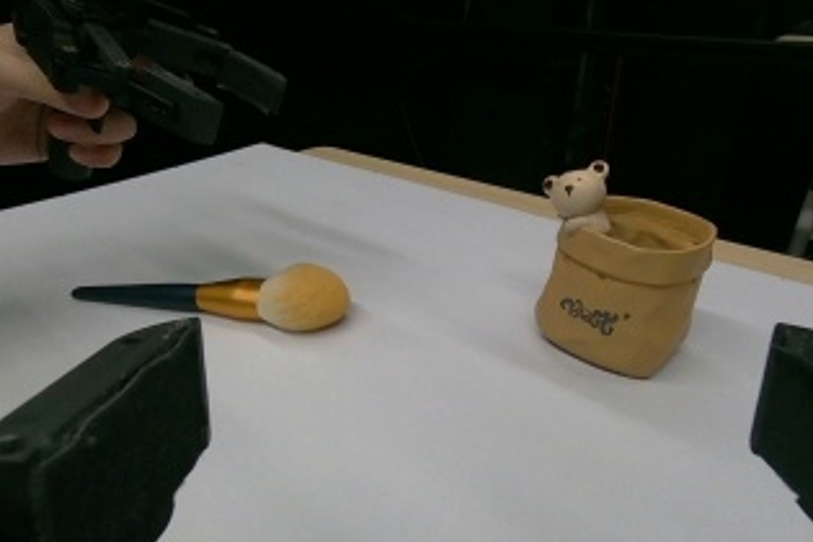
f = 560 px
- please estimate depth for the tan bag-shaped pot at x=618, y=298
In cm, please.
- ~28.2 cm
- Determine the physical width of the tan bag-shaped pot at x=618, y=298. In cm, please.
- ~7.2 cm
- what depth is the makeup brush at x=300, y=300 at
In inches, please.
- ~12.9 in
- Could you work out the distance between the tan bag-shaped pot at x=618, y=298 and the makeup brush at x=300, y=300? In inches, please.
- ~6.9 in
